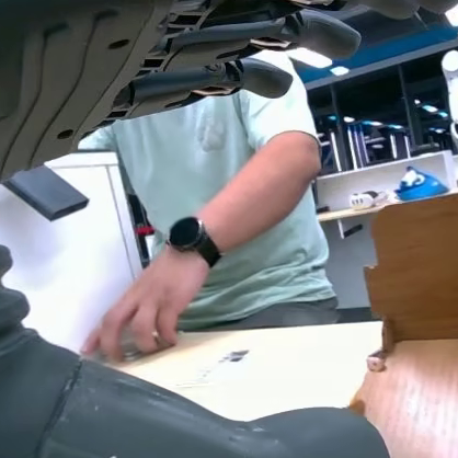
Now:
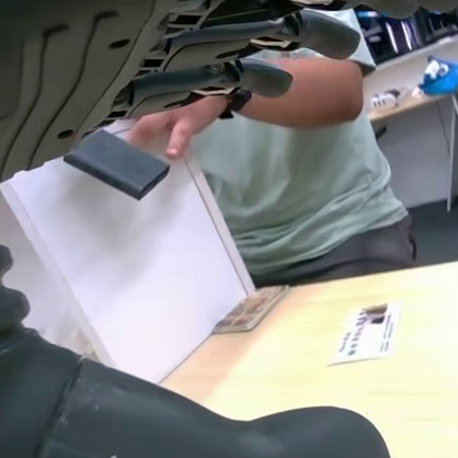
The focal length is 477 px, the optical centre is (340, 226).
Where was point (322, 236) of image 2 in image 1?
[245, 301]
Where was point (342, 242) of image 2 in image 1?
[262, 309]
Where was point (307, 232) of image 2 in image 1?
[232, 296]
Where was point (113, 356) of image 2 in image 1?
out of view
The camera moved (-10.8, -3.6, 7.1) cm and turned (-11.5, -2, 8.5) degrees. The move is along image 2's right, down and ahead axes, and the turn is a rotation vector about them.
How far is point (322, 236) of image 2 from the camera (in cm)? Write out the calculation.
Same point in image 1: (245, 301)
Lens distortion: small
Corrected for the turn = (245, 301) rotated by (11.5, 2, -8.5) degrees = (268, 217)
Shift in x = 268 − 322 = -54 px
Pixels from centre = 268 − 340 = -72 px
Depth = (focal length × move right − pixels from centre × move ahead) / shift = (477 × (-10.8) − (-72) × 7.1) / (-54) = (-5151.6 − (-511.2)) / (-54) = -4640.4 / (-54) = 85.9 cm
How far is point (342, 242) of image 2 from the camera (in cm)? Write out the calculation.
Same point in image 1: (262, 309)
Lens distortion: small
Corrected for the turn = (262, 309) rotated by (11.5, 2, -8.5) degrees = (286, 222)
Shift in x = 286 − 342 = -56 px
Pixels from centre = 286 − 340 = -54 px
Depth = (focal length × move right − pixels from centre × move ahead) / shift = (477 × (-10.8) − (-54) × 7.1) / (-56) = (-5151.6 − (-383.4)) / (-56) = -4768.2 / (-56) = 85.1 cm
